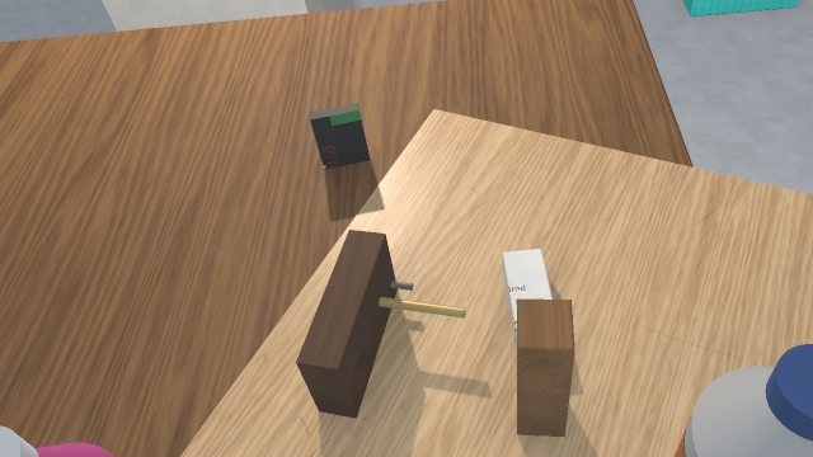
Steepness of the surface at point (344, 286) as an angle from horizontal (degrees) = 0
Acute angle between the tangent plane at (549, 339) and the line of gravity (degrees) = 90
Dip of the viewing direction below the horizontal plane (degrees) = 47
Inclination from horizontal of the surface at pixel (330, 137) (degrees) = 90
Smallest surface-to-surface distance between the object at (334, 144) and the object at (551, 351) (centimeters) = 23
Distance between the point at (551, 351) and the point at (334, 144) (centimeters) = 28
